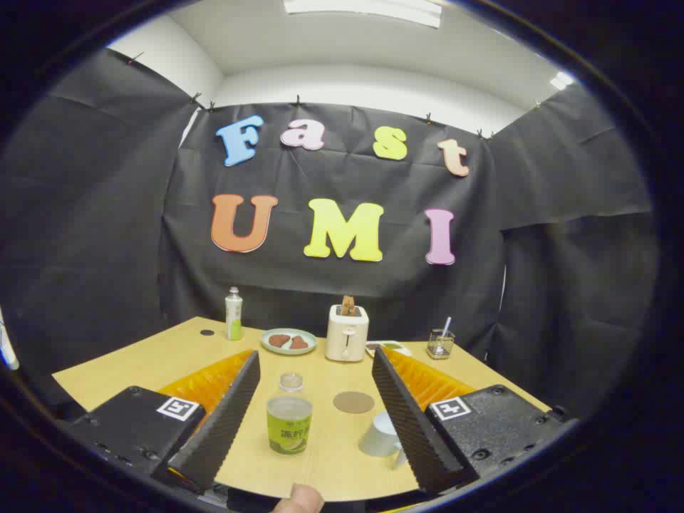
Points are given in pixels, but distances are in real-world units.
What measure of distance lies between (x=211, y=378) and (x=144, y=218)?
107.2 cm

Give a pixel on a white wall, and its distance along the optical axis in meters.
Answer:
(370,92), 1.104 meters

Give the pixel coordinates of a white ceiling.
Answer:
[313, 35]

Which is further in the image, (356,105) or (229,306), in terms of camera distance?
(356,105)

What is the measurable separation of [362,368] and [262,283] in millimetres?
574

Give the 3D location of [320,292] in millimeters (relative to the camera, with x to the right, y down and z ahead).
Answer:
(-91, 175, 961)

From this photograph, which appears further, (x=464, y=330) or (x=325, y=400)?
(x=464, y=330)

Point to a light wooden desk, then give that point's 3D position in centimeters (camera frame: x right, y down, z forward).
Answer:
(172, 356), at (-47.0, 32.5, 45.0)

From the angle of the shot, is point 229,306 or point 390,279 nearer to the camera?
point 229,306

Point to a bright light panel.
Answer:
[363, 8]

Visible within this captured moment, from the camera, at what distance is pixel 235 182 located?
97.4 centimetres

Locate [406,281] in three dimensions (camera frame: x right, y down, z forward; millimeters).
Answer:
(292, 125, 1005)

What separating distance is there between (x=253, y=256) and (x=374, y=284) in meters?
0.546

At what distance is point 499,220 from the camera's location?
42.31 inches

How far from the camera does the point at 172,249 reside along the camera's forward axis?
0.854 metres

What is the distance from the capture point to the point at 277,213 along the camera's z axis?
0.989 meters

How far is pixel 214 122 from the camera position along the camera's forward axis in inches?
38.19

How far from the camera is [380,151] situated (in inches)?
42.38

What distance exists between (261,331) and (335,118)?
1.295m

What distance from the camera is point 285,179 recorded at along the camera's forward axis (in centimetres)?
101.4

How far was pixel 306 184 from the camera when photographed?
102.4cm
